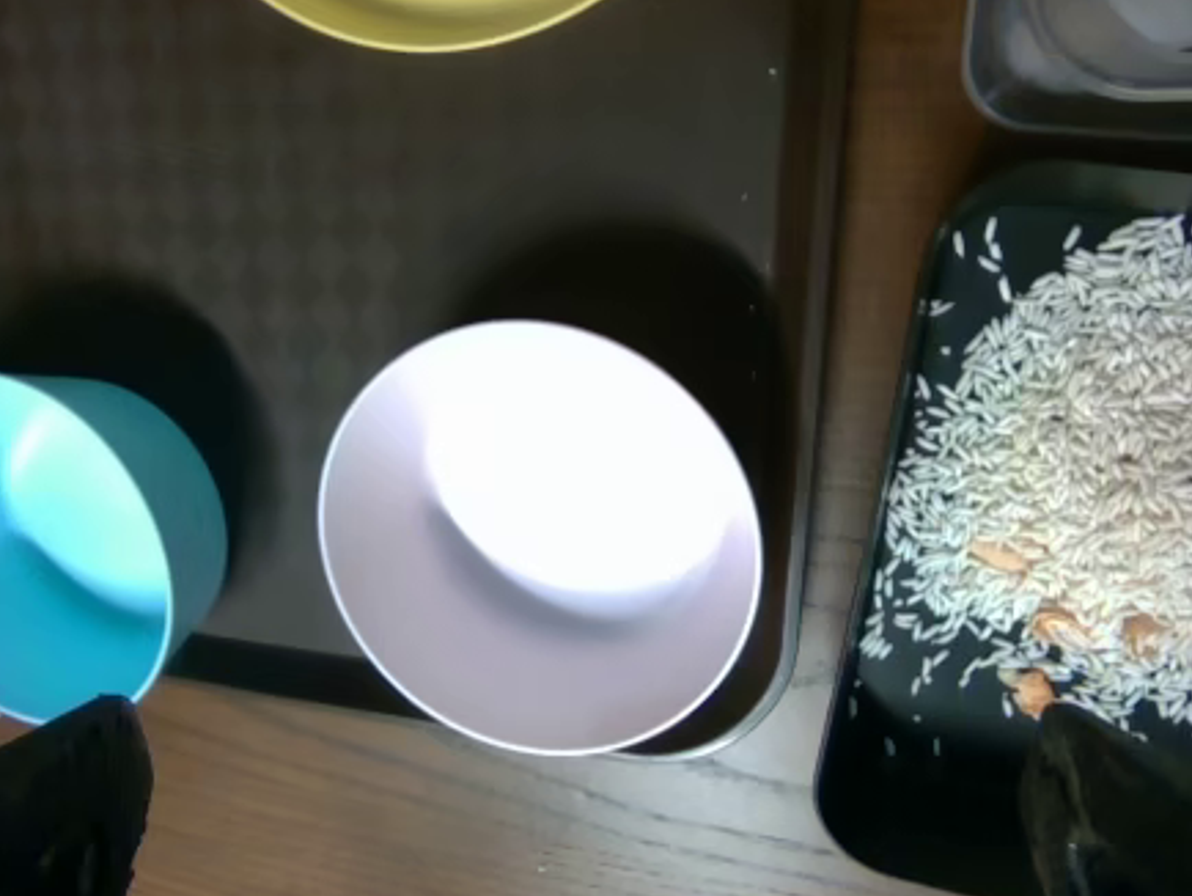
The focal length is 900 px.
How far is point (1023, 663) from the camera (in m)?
0.254
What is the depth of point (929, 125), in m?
0.227
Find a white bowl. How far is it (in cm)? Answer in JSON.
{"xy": [542, 518], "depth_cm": 27.4}
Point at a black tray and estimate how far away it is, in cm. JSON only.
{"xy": [921, 814], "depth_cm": 26.2}
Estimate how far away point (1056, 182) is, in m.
0.222
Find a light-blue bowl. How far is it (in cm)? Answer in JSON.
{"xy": [42, 504], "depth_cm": 32.9}
